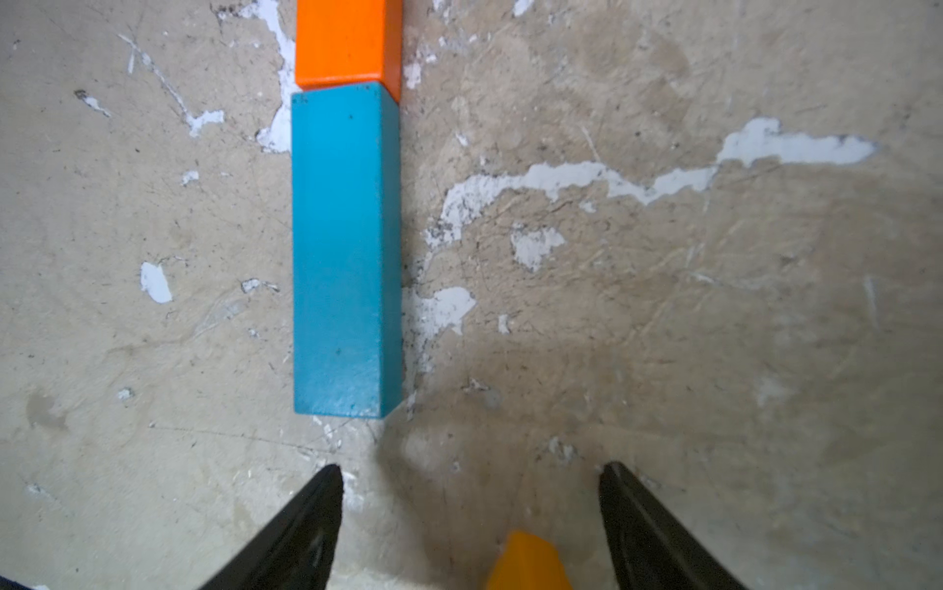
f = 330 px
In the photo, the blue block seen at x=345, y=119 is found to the left of the gripper.
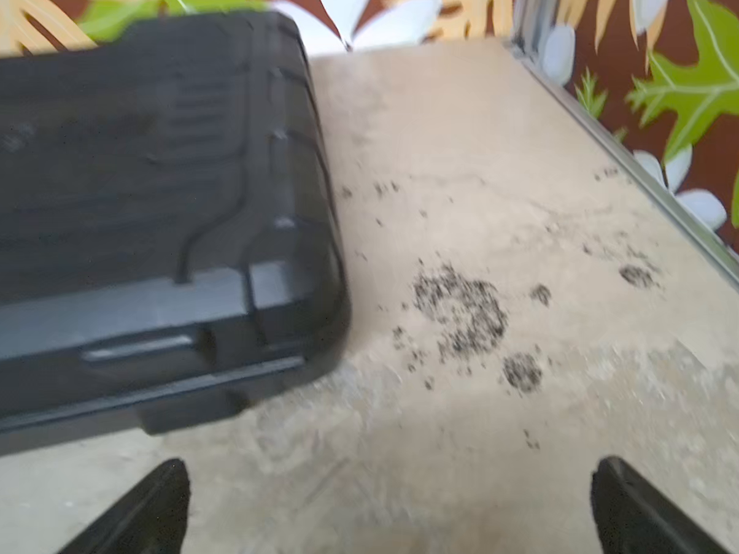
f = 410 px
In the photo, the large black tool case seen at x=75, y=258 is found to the left of the gripper.
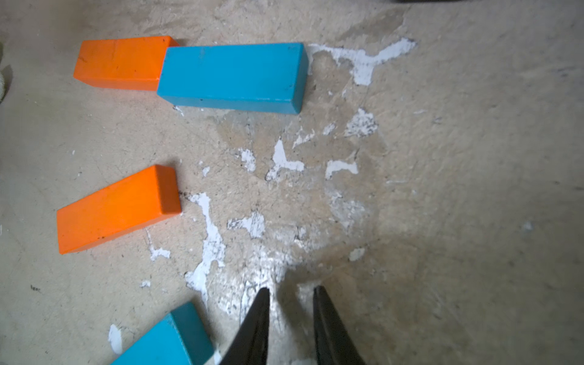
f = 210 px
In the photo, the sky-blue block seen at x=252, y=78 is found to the left of the gripper.
